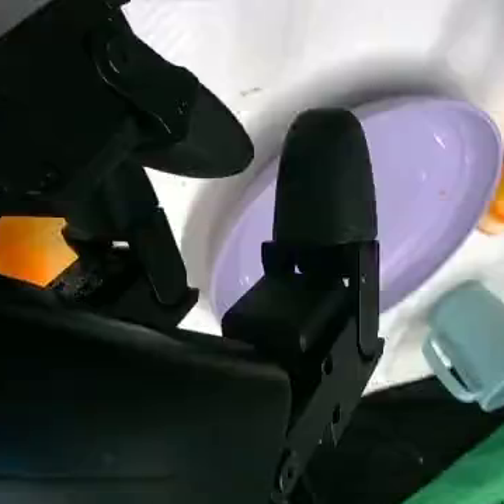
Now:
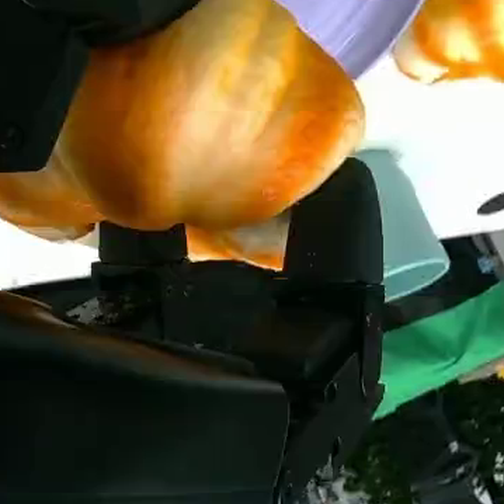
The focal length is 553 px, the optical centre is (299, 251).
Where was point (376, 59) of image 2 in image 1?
[468, 233]
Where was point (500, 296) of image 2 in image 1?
out of view
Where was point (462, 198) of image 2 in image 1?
out of view
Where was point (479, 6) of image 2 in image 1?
out of view
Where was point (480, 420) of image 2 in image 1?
out of view
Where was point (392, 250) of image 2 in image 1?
out of view
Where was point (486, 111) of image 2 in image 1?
out of view
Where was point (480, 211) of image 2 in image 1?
out of view
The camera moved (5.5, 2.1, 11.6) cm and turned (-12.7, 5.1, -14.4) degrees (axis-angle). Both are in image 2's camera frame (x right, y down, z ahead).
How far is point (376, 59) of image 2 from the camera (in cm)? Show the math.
Match in image 1: (468, 233)
Lens distortion: small
Without the rotation = (468, 233) rotated by (12.7, -5.1, 14.4) degrees = (434, 148)
Disparity in y = 148 − 59 = 89 px
Pixels from centre = 148 − 251 = -103 px
Depth = (focal length × move down − pixels from centre × move ahead) / disparity = (553 × 2.1 − (-103) × 11.6) / 89 = (1161.3 − (-1194.8)) / 89 = 2356.1 / 89 = 26.5 cm
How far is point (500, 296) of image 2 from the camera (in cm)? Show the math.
Match in image 1: out of view, so can't triangulate
Depth ≈ 105.3 cm
